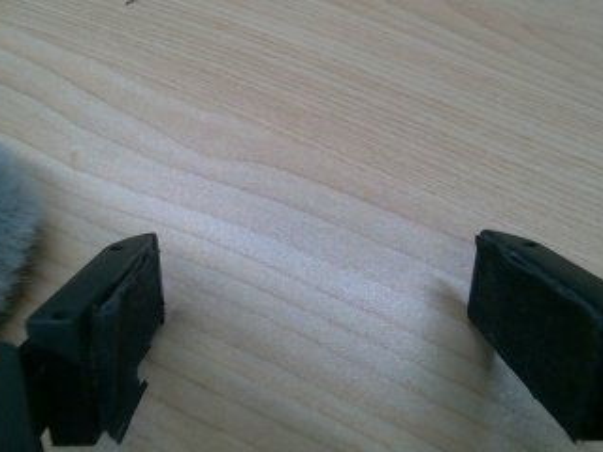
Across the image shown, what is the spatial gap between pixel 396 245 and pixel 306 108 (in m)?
0.057

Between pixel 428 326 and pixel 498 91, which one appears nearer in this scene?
pixel 428 326

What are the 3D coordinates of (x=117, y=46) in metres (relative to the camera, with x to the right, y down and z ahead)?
(-0.070, -0.068, 0.151)

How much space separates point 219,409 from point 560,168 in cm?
12.3

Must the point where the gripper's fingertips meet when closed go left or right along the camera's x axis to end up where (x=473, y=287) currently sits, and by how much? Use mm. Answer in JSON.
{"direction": "right", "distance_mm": 36}

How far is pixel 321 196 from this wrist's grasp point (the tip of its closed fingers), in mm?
18

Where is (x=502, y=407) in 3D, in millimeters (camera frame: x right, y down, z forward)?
(47, 42, 98)

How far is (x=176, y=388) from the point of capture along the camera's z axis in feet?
0.311

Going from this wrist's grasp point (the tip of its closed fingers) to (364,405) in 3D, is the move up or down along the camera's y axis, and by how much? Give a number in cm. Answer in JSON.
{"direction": "down", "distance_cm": 3.5}

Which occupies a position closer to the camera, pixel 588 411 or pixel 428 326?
pixel 588 411

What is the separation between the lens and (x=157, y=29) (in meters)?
0.157

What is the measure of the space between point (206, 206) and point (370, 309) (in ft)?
0.179

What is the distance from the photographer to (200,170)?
0.125 m

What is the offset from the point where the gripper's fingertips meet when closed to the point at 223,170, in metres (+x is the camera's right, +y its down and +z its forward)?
(-0.027, -0.024, 0.013)

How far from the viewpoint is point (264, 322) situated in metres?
0.104

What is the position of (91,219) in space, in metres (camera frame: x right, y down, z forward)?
(-0.061, -0.002, 0.115)

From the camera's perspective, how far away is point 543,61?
156 millimetres

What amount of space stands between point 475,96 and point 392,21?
0.048m

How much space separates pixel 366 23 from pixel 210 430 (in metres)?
0.153

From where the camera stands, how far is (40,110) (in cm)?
13.4

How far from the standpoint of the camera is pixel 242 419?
0.305ft

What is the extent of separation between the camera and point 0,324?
0.307 ft

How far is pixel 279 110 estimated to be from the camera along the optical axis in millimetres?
139

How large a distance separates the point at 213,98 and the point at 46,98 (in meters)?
0.058

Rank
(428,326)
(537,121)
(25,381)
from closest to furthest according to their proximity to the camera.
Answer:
1. (25,381)
2. (428,326)
3. (537,121)

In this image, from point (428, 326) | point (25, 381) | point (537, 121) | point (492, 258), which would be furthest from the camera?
point (537, 121)
